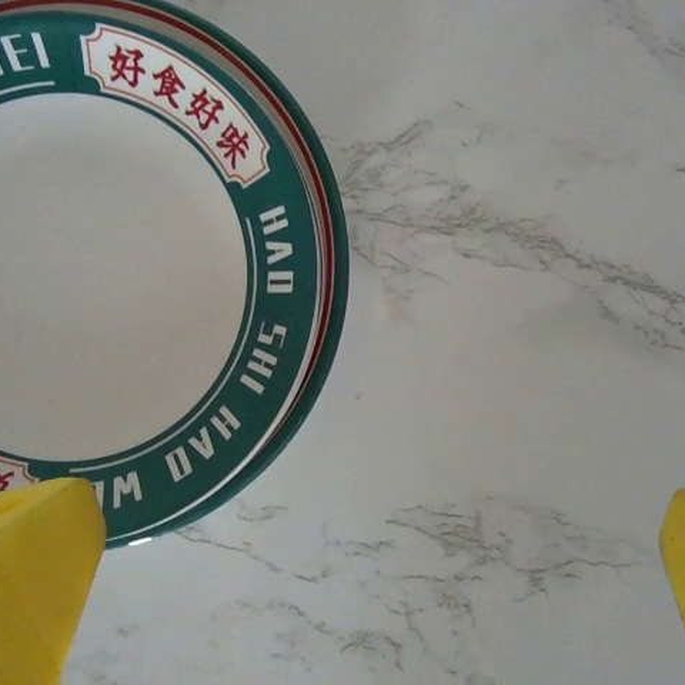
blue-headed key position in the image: not in this picture
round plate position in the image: (94, 271)
